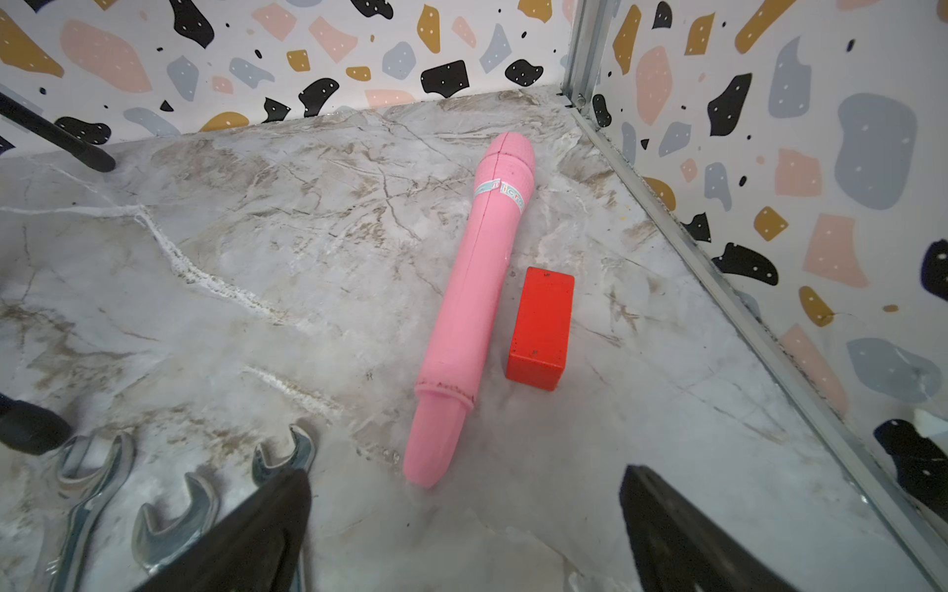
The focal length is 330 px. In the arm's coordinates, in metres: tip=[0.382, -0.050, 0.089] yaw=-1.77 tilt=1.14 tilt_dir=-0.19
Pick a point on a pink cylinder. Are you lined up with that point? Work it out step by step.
Pink cylinder: pixel (476, 308)
Going straight down, the gripper lands at: (473, 520)
Offset right in the image ≈ 0.003 m
Offset up in the image ≈ 0.086 m
Image right, in the arm's axes = (cos(yaw), sin(yaw)) = (cos(-1.77), sin(-1.77)) = (-0.198, -0.980)
Image up, in the arm's axes = (-sin(yaw), cos(yaw)) = (0.980, -0.198)
Move = offset right * image right + offset up * image up = 0.003 * (-0.198, -0.980) + 0.086 * (0.980, -0.198) = (0.084, -0.020) m
Goal = tip + move = (0.382, -0.050) + (0.084, -0.020) = (0.466, -0.070) m
Distance to move = sqrt(0.084^2 + (-0.020)^2) = 0.086 m
Lined up (within 0.02 m)? 0.086 >= 0.02, so no
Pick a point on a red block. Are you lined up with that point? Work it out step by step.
Red block: pixel (540, 328)
Going straight down, the gripper lands at: (473, 520)
Offset right in the image ≈ 0.036 m
Offset up in the image ≈ 0.078 m
Image right, in the arm's axes = (cos(yaw), sin(yaw)) = (cos(-1.77), sin(-1.77)) = (-0.198, -0.980)
Image up, in the arm's axes = (-sin(yaw), cos(yaw)) = (0.980, -0.198)
Move = offset right * image right + offset up * image up = 0.036 * (-0.198, -0.980) + 0.078 * (0.980, -0.198) = (0.069, -0.051) m
Goal = tip + move = (0.382, -0.050) + (0.069, -0.051) = (0.451, -0.101) m
Distance to move = sqrt(0.069^2 + (-0.051)^2) = 0.086 m
Lined up (within 0.02 m)? 0.086 >= 0.02, so no
